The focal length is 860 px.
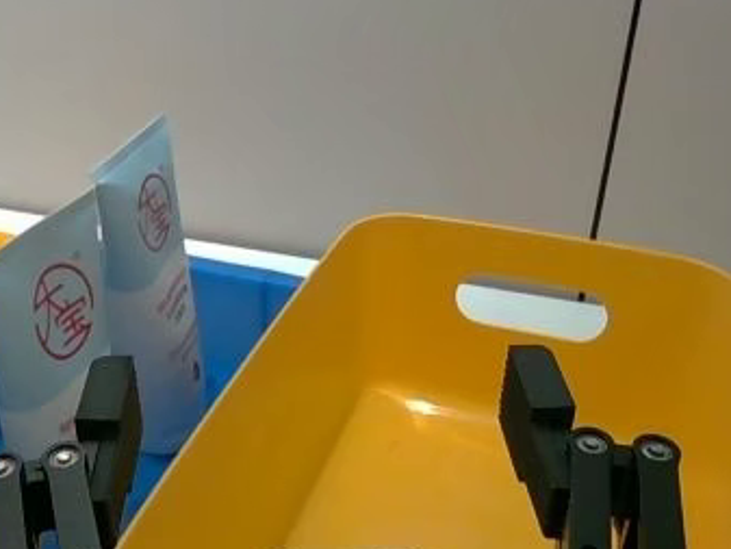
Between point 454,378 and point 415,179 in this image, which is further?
point 415,179

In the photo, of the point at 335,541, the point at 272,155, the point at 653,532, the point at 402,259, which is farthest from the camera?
the point at 272,155

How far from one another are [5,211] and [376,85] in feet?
1.152

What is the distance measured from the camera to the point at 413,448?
480 millimetres

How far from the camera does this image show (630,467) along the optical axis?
158 millimetres

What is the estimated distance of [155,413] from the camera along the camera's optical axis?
434 millimetres

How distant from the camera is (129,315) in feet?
1.299

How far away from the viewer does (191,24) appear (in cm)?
59.9

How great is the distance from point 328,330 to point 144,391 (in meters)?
0.099

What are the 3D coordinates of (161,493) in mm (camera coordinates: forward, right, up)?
(272, -66, -71)

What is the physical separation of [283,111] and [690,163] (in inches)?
11.03

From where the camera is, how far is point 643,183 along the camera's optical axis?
0.596 m

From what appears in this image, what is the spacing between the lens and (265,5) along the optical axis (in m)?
0.581

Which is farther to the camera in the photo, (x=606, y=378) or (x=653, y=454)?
(x=606, y=378)

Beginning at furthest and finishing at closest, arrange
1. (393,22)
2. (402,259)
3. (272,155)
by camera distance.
(272,155) > (393,22) > (402,259)

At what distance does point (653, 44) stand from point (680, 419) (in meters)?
0.249

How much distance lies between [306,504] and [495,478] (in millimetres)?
107

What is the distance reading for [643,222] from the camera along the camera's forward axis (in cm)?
61.0

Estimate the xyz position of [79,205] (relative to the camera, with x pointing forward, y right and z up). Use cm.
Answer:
(33.2, -11.4, 2.8)

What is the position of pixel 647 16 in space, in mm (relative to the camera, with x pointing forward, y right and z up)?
(538, 171, 158)

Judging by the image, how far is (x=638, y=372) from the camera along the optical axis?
437 mm

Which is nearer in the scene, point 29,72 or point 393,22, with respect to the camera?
point 393,22

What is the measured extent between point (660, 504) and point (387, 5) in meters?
0.468
